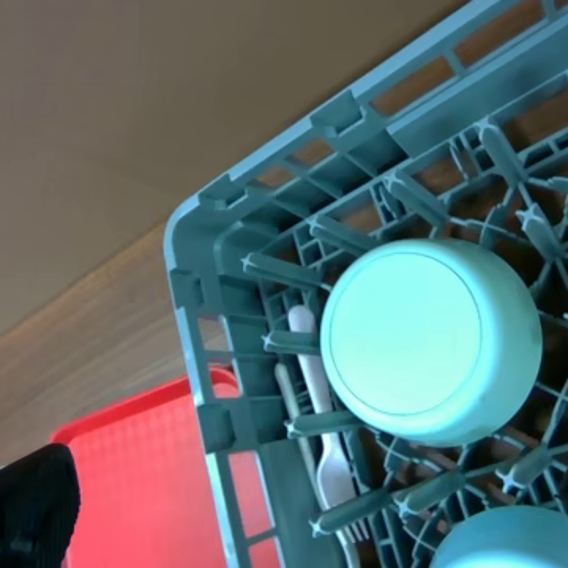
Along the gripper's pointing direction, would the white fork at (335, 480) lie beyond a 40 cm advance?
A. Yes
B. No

B.

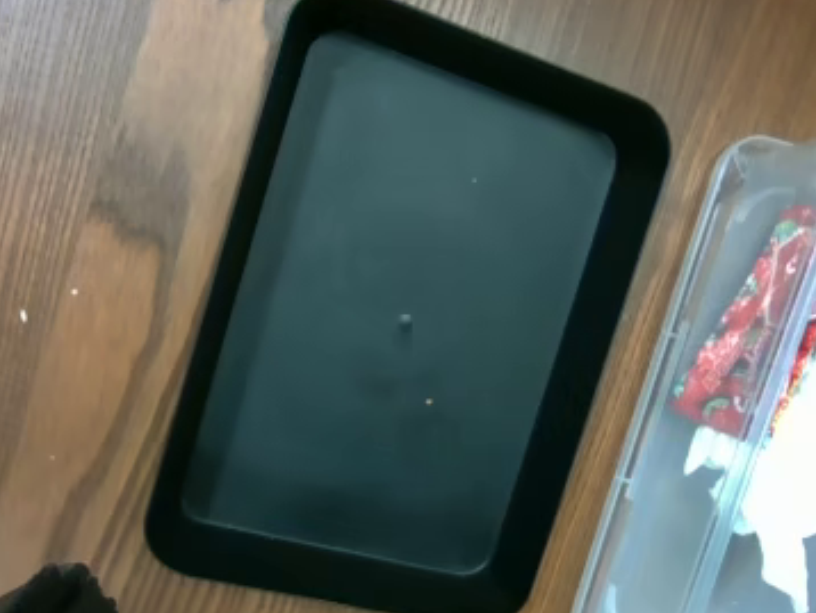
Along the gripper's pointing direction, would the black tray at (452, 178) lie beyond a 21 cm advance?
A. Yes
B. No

A.

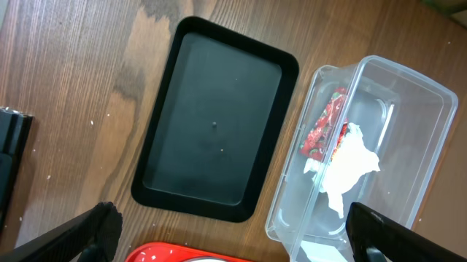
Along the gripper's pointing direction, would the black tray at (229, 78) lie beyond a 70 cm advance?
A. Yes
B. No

B.

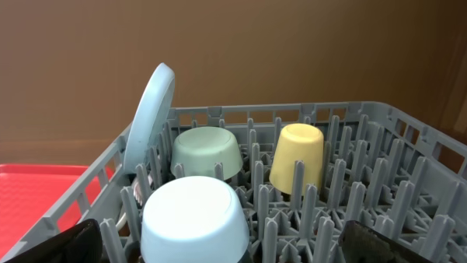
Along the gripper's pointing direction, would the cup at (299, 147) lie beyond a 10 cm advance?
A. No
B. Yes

B.

